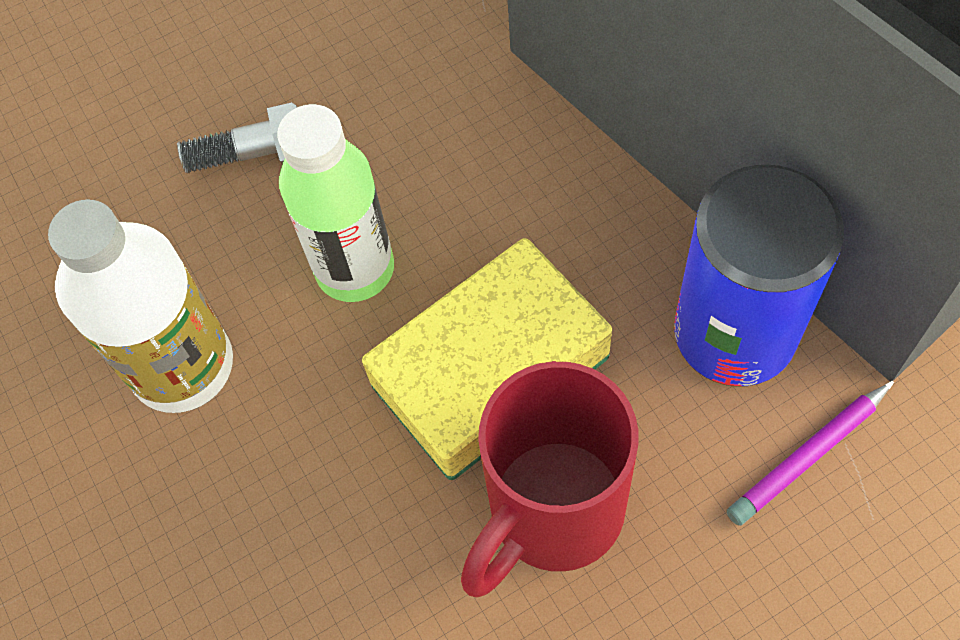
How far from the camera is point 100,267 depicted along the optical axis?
53.1 cm

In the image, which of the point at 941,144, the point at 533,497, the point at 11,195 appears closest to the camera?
the point at 941,144

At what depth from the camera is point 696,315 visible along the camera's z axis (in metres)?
0.593

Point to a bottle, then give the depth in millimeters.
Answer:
[138,307], 553 millimeters

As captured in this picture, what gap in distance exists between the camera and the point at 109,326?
55.5 cm

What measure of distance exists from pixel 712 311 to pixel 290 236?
0.838 ft

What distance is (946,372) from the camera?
2.088 feet

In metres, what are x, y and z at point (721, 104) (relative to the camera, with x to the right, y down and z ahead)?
(0.118, -0.105, 0.587)

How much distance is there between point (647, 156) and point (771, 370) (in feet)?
0.481

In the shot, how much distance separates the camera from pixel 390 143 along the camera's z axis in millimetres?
717

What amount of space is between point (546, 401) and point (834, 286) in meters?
0.167

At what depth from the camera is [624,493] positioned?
1.756 ft

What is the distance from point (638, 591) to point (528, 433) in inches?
3.75

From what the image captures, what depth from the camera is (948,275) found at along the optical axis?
53.1 centimetres

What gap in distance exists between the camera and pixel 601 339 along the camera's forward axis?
616mm

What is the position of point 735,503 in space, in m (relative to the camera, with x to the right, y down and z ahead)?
(0.128, 0.092, 0.605)

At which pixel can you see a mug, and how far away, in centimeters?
(552,461), 62.4 centimeters

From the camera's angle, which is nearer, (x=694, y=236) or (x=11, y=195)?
(x=694, y=236)

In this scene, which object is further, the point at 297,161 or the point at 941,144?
the point at 297,161
